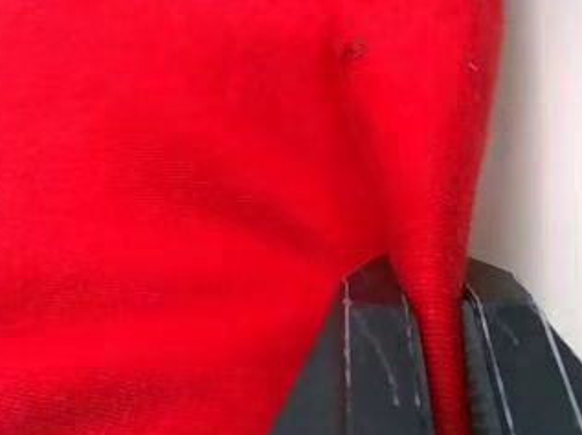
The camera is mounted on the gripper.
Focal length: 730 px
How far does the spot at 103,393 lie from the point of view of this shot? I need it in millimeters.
99 millimeters
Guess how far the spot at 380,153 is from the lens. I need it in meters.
0.10 meters
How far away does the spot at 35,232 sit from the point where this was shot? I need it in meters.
0.12 meters
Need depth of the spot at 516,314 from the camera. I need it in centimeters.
7 centimeters
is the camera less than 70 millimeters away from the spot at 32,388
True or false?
False
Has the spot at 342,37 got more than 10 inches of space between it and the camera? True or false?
False
